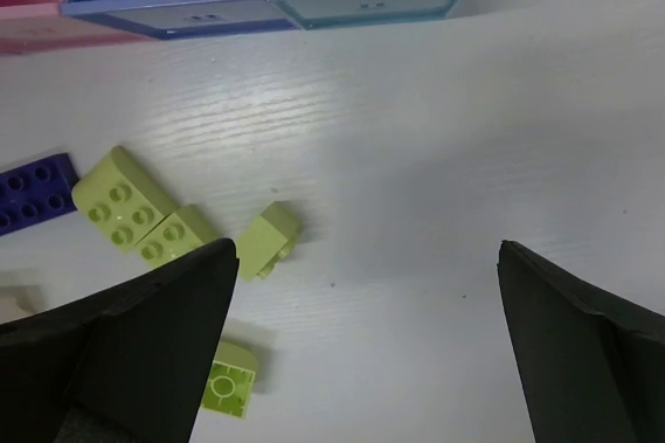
Want the pale yellow-green studded plastic brick at (117, 195) closer to the image centre? Push it from which side, right or left?
Left.
Suppose the planner mirrors the frame horizontally. Which side, right or left, holds the pale yellow-green studded plastic brick at (117, 195)?
Right.
